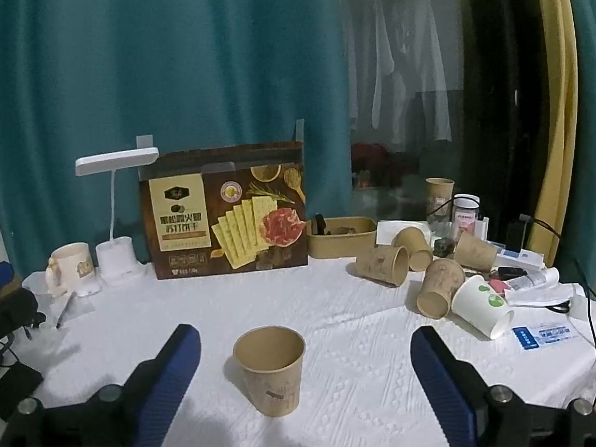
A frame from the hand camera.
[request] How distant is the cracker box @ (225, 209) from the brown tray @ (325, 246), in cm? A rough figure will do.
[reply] about 23 cm
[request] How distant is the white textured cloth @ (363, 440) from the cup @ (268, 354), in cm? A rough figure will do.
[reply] about 14 cm
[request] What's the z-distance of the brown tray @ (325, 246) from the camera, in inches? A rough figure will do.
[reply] about 27 in
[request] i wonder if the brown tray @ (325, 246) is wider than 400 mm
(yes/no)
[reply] no
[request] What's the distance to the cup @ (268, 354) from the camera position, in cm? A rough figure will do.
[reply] about 34 cm
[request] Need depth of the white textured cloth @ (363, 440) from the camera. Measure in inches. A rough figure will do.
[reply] about 11 in
